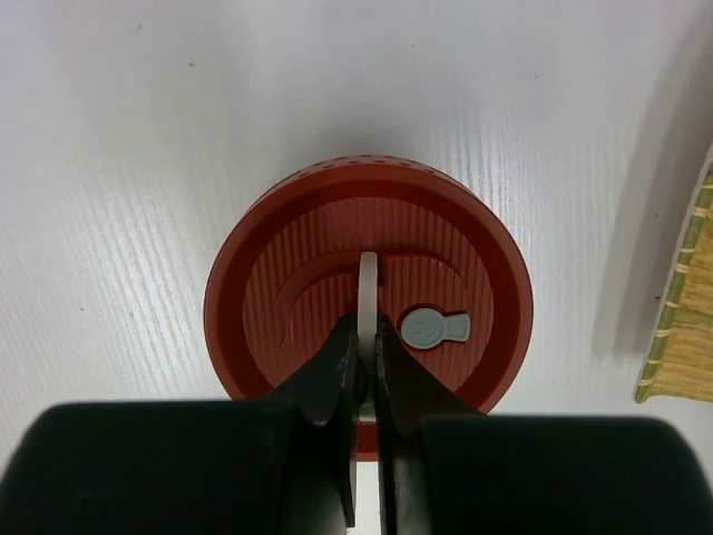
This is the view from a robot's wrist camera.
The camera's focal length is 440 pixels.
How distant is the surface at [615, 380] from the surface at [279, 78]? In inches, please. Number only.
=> 9.6
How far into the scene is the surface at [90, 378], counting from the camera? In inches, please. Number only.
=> 9.3
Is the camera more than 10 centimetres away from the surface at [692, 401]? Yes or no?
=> yes
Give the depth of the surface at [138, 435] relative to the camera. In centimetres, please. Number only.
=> 3.3
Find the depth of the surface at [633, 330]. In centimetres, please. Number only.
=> 24.1
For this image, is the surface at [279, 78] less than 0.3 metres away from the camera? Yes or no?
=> yes
